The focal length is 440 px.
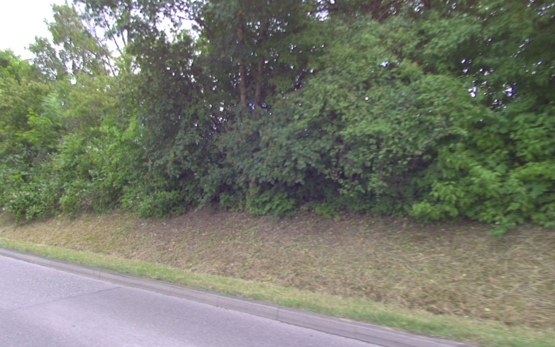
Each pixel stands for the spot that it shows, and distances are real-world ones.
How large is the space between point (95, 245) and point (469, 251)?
860cm

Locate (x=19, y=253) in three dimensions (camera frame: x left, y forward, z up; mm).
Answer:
(5978, 9727, -1795)

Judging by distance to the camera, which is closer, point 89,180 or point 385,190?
point 385,190

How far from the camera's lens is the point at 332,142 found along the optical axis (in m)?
6.79

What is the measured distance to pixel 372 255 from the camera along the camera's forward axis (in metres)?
6.65

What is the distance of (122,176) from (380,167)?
7.71 metres

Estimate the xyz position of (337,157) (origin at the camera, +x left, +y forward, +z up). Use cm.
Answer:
(-94, 702, 24)

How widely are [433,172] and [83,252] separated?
7.64 m

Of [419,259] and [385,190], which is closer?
[419,259]

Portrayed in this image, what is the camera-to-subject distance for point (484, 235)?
246 inches

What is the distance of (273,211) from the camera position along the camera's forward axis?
884 cm

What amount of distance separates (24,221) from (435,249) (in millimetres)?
14640

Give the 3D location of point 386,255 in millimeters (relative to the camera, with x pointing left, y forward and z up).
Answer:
(-1618, 6553, -1188)

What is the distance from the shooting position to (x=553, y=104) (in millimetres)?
6345

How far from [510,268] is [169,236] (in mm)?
6744

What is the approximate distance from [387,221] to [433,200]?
31.7 inches

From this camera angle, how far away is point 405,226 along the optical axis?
23.1 ft

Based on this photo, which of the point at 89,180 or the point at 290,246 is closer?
the point at 290,246

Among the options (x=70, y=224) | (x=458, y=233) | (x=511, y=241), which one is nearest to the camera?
(x=511, y=241)

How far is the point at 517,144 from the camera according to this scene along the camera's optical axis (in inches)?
248

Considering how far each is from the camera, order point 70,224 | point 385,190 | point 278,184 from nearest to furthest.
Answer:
point 385,190, point 278,184, point 70,224

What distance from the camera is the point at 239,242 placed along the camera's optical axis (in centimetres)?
834

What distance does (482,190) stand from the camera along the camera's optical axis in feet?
20.3
